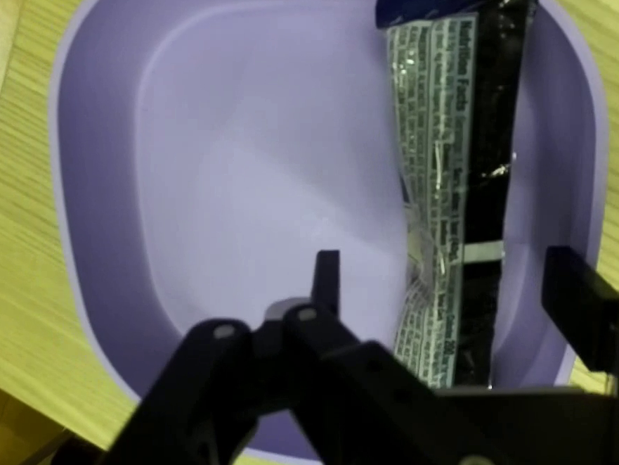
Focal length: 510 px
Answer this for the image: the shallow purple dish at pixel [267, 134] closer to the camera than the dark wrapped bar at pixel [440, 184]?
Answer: No.
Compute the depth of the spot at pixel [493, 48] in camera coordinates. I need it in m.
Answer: The camera is 0.129 meters from the spot at pixel [493, 48].
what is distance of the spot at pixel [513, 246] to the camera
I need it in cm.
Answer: It's roughly 18.1 centimeters from the lens.
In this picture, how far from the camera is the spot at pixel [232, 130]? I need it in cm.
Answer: Roughly 19.9 centimeters from the viewpoint.
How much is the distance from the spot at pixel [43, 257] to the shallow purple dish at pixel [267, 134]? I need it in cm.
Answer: roughly 12.5 centimeters
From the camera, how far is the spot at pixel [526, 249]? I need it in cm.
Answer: Its depth is about 17.9 centimeters.
